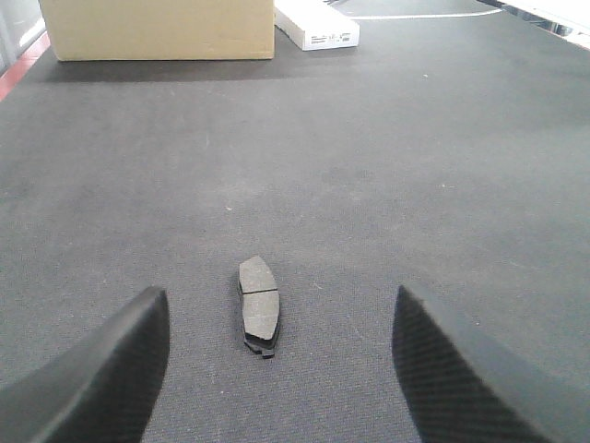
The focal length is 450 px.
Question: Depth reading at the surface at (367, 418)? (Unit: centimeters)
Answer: 33.2 centimeters

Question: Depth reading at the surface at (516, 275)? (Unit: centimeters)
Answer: 45.1 centimeters

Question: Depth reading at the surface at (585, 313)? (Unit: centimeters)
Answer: 41.4 centimeters

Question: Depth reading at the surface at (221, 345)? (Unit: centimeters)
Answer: 38.0 centimeters

